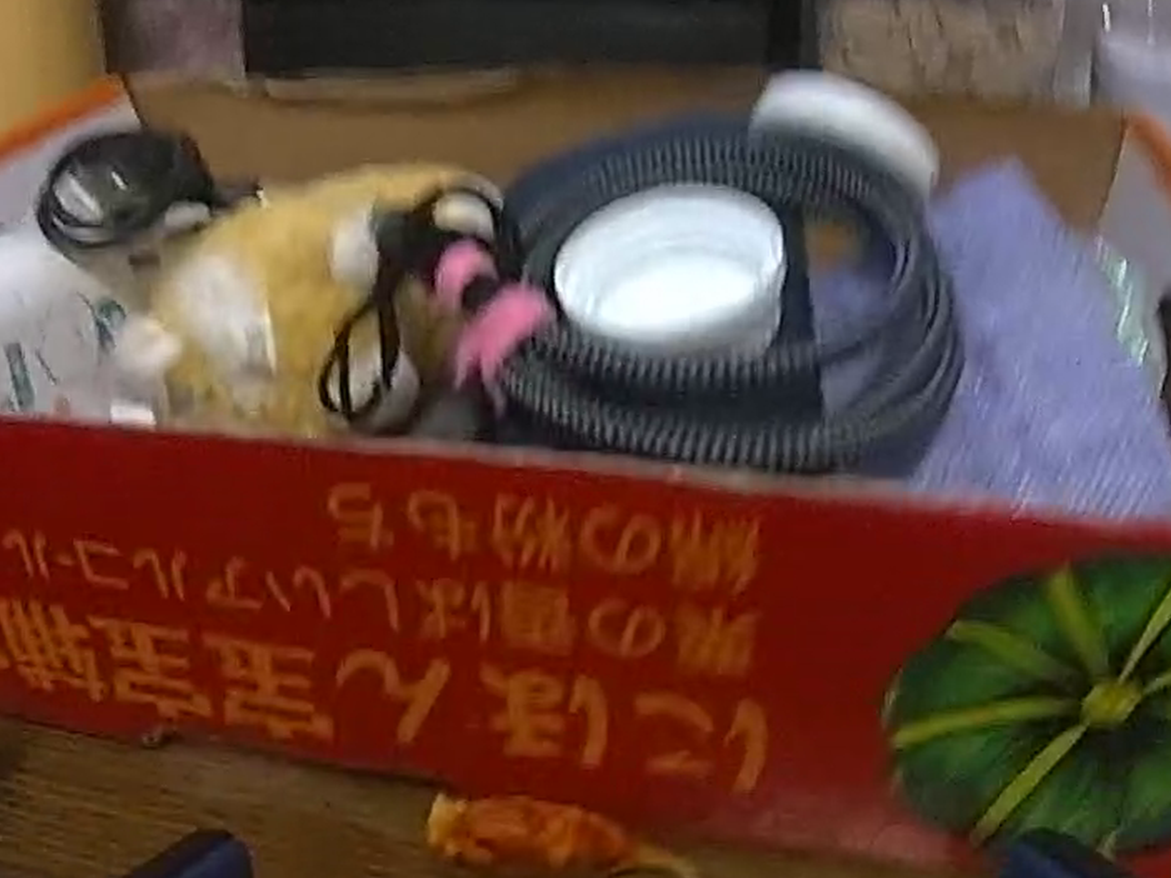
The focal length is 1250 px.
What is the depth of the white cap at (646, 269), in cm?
22.8
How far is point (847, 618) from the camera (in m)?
0.161
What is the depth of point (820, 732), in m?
0.174
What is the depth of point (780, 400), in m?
0.207
